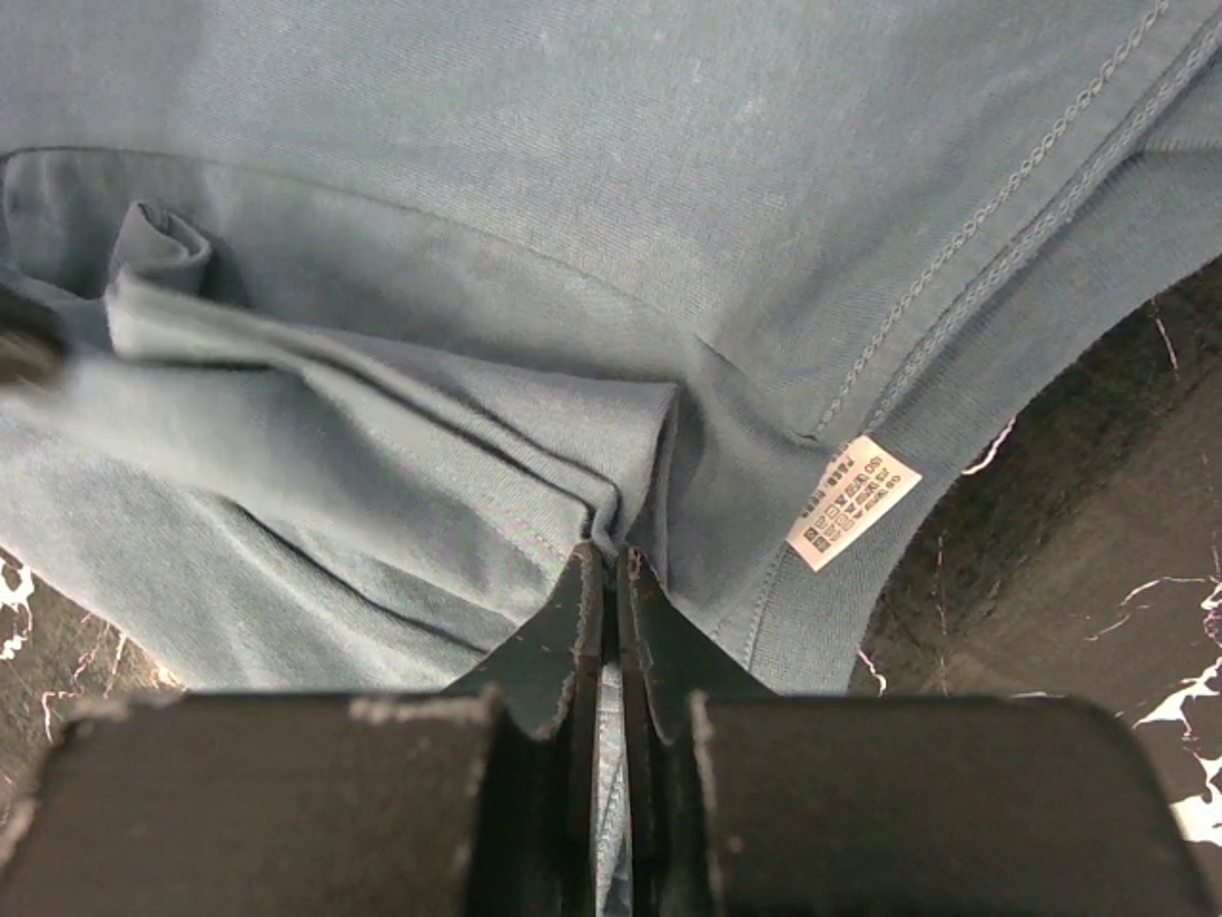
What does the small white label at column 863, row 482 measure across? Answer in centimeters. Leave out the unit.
1.4
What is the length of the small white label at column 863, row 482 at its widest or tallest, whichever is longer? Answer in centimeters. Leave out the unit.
2.6
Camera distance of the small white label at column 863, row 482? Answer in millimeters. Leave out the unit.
143
